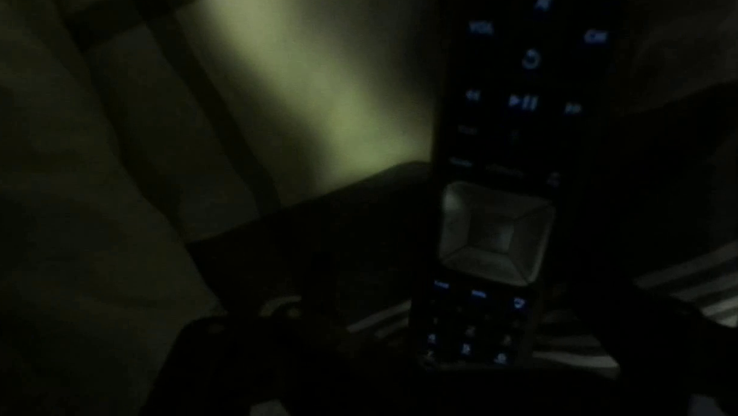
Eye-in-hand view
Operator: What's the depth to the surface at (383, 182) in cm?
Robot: Approx. 15.7cm
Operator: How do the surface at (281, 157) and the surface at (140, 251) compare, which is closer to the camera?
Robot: The surface at (140, 251)
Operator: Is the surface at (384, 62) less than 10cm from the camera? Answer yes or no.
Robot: No
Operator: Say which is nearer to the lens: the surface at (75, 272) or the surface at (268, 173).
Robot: The surface at (75, 272)
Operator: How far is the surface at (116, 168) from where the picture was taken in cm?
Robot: Approx. 12.9cm
